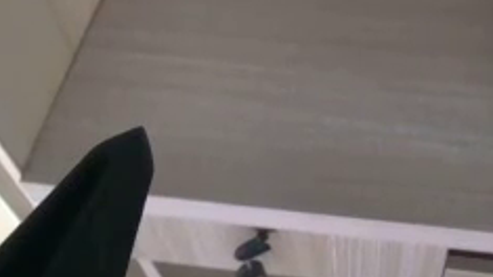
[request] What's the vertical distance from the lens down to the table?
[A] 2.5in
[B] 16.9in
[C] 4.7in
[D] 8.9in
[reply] B
